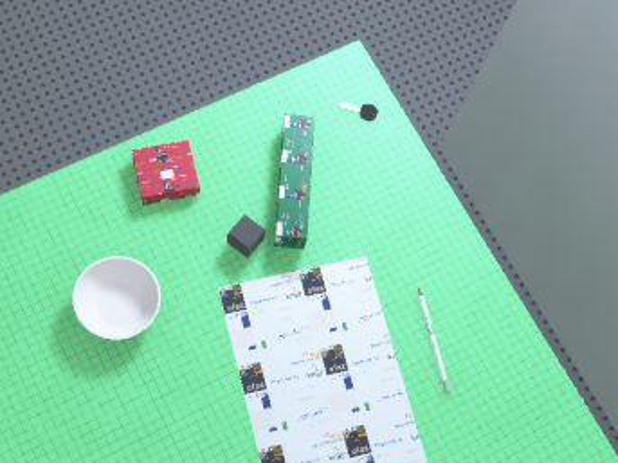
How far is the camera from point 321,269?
1316 millimetres

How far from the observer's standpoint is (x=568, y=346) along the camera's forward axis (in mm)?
2003

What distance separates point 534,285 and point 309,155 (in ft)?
2.85

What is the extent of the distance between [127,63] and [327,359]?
1125mm

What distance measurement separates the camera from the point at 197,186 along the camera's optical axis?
4.302 feet

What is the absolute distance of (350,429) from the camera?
1238 millimetres

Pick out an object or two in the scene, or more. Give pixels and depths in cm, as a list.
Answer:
- bowl (116,298): 126.4 cm
- box (294,182): 131.5 cm

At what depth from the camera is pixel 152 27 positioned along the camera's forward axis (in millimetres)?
2196

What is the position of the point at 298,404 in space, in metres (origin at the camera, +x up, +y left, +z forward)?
(-0.226, 0.014, 1.242)

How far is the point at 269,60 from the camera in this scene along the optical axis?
2198mm

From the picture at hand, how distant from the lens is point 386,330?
1.29 m

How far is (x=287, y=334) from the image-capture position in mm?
1276

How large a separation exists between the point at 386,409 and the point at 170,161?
0.45 metres

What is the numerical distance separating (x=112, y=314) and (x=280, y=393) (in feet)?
0.81

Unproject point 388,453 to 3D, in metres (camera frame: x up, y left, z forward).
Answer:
(-0.288, -0.103, 1.232)
